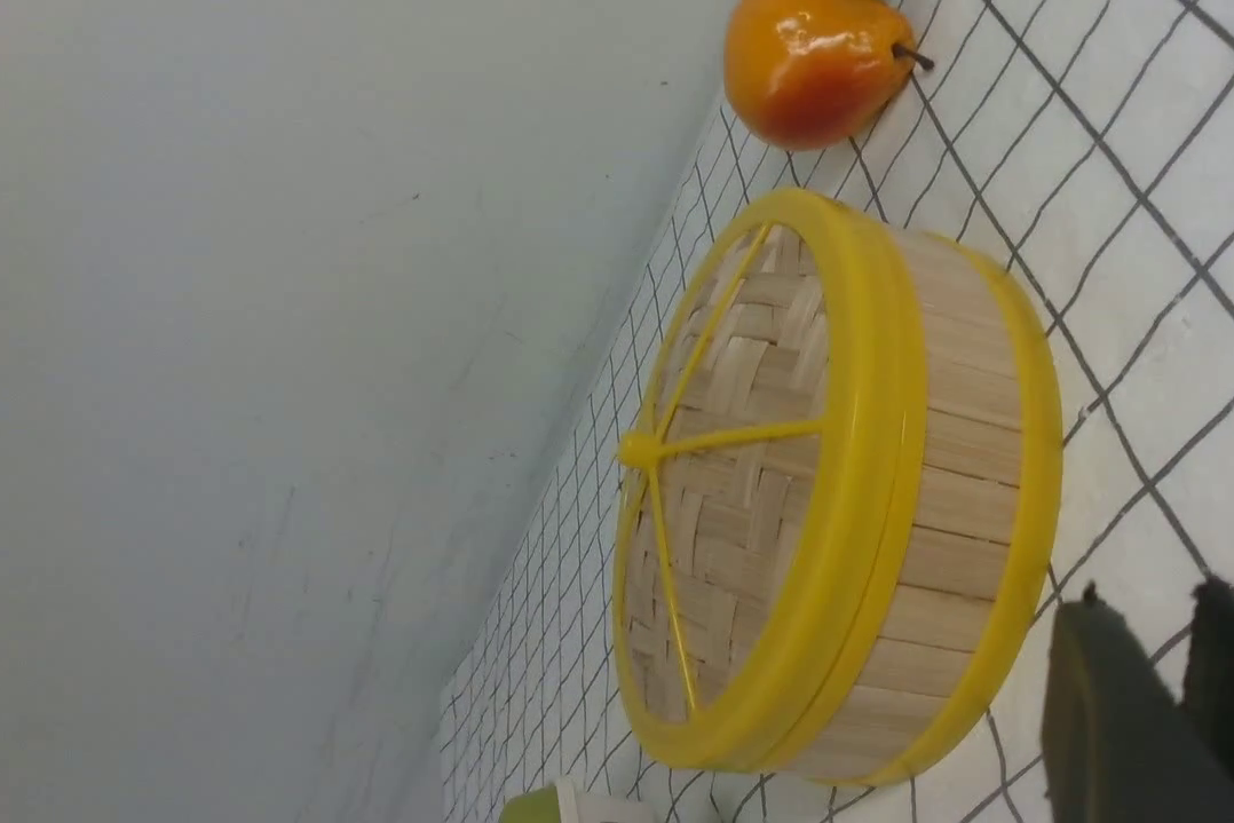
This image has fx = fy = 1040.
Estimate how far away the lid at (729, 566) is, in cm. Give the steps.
Actual size ~ 21.3 cm
Edges: (652, 754), (872, 222)
Size in the image = sqrt((872 - 652)**2 + (754 - 222)**2) = 576 px
Distance = focal length * actual size / size in the image = 1040 * 21.3 / 576 = 38.5 cm
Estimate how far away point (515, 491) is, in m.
0.98
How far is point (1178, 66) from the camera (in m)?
0.32
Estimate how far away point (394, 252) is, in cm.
82.5
